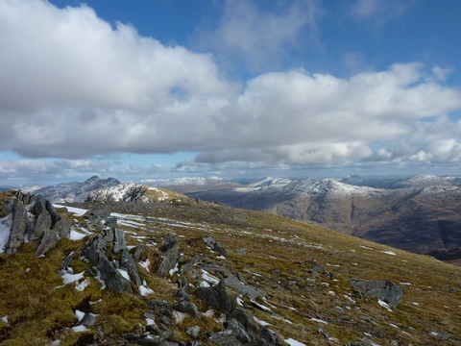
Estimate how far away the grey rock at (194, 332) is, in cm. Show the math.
Edge pixels: (185, 331), (200, 331)
True size ≈ 17.2 cm
Apparent size = 200 − 185 = 15 px
Focal length ≈ 330 px
Depth = focal length × true size / apparent size = 330 × 17.2 / 15 = 378.4 cm
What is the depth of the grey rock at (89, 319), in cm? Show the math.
Edge pixels: (80, 320), (96, 320)
True size ≈ 18.9 cm
Apparent size = 96 − 80 = 16 px
Depth = focal length × true size / apparent size = 330 × 18.9 / 16 = 389.8 cm
